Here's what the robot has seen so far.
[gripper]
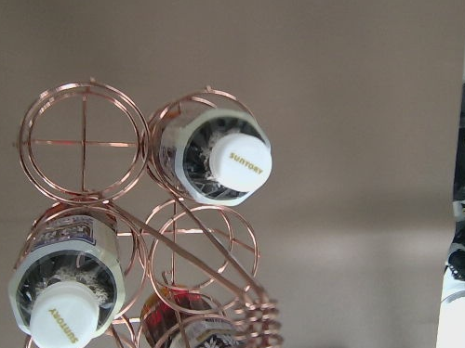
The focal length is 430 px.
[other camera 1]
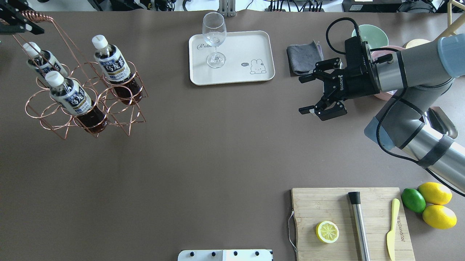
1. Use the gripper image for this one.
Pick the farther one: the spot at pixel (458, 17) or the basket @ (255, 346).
The spot at pixel (458, 17)
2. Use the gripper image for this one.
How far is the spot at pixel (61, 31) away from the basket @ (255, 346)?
445 millimetres
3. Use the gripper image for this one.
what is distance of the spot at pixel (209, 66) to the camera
536 millimetres
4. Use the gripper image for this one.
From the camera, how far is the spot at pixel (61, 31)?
487 millimetres
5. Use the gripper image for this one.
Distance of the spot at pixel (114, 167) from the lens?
520 millimetres
